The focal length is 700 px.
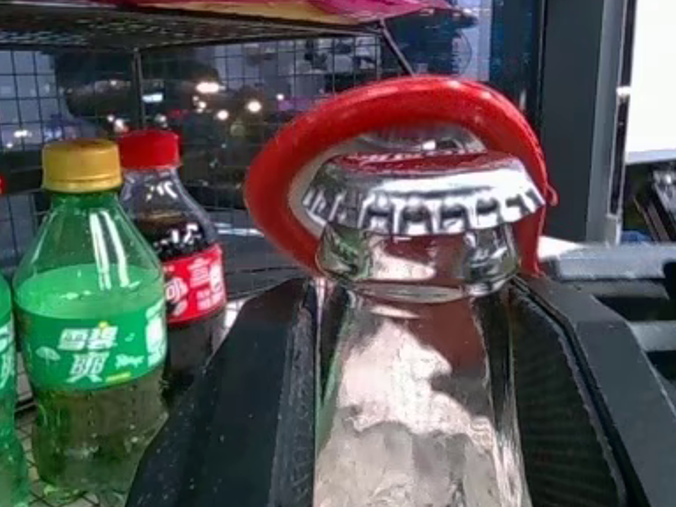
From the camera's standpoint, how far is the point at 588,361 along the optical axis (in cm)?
7.0

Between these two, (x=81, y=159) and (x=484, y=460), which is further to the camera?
(x=81, y=159)

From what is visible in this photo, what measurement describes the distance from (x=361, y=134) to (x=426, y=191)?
0.016 meters

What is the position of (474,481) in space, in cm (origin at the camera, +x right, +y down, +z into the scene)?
(1.8, 2.9, 8.9)

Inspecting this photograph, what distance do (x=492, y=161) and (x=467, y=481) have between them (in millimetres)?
41

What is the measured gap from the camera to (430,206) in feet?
0.271

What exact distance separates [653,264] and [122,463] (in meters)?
0.246

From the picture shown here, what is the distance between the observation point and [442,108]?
9.3cm

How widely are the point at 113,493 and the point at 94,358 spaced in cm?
7.0

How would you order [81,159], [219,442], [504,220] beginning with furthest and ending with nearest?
1. [81,159]
2. [504,220]
3. [219,442]

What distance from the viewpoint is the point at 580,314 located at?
8.0 cm

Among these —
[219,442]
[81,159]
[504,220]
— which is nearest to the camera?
[219,442]

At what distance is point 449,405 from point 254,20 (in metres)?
0.238

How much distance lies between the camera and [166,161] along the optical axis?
35.3cm

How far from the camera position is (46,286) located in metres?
0.285

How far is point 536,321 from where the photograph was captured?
83 mm

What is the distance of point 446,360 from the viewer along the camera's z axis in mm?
89

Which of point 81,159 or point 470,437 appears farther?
point 81,159

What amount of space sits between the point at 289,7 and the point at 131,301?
13.8 cm

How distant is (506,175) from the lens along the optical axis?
0.282 feet

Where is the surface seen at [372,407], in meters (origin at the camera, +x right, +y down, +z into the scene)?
(0.005, 0.020, 0.092)

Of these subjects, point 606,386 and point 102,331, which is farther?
point 102,331

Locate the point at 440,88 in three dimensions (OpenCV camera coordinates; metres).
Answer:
(0.014, -0.022, 0.092)
